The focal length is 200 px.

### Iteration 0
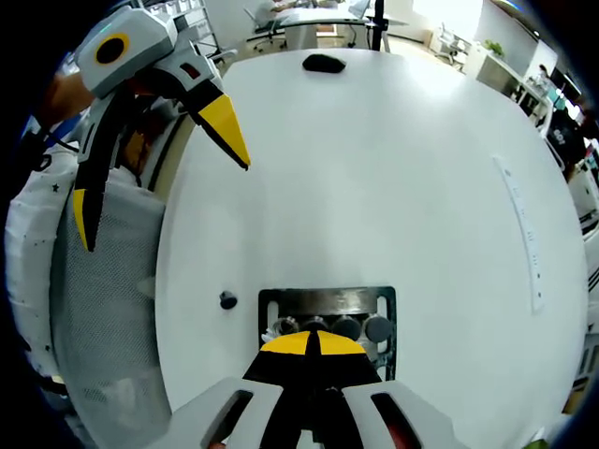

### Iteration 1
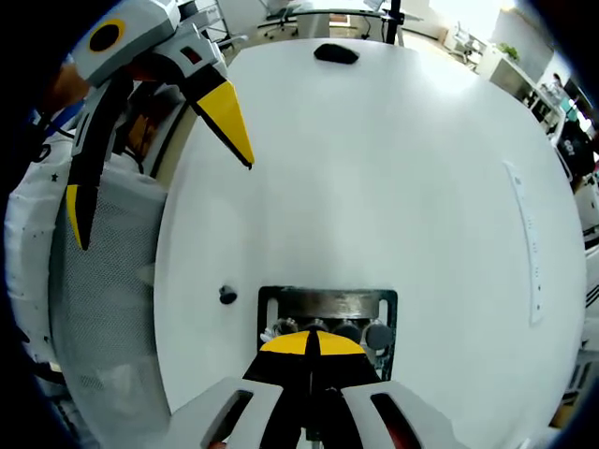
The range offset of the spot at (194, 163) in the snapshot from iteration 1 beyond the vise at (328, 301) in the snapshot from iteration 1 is 9.8 cm.
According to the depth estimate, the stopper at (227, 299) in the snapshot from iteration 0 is 18.6 cm from the camera.
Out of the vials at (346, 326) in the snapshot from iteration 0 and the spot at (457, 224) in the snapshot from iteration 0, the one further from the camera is the spot at (457, 224) in the snapshot from iteration 0.
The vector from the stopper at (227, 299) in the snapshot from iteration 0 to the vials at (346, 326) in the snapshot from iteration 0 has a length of 12.5 cm.
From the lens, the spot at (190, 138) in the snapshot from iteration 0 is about 28.5 cm away.
